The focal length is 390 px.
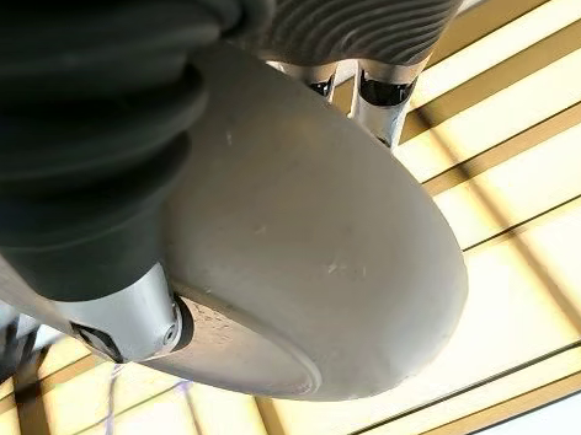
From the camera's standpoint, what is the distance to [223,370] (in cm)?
14.5

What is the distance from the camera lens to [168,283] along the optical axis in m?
0.087

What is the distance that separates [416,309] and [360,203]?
0.037 metres

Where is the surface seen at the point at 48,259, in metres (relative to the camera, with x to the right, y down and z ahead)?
(-0.043, 0.008, 0.066)

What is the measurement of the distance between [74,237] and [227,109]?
0.133ft

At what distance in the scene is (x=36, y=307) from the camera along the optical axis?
126mm

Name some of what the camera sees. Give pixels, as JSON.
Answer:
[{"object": "grey plate", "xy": [308, 235]}]

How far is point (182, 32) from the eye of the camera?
55mm

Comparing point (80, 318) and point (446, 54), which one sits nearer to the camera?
point (80, 318)

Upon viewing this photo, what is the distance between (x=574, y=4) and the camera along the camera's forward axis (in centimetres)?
98.3

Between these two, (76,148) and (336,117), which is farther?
(336,117)

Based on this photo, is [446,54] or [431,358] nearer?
[431,358]

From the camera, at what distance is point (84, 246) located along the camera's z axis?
6.5 cm

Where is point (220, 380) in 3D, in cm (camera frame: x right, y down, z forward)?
(-2.9, 6.9, 15.5)

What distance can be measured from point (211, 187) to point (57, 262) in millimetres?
34

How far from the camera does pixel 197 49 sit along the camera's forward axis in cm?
6.4

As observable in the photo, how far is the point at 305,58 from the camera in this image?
102mm
